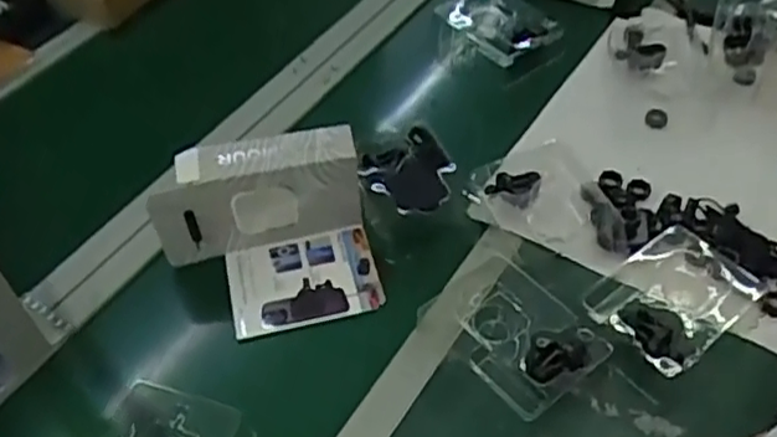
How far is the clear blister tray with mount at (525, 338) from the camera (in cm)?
73.6
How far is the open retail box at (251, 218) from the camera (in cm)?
80.3
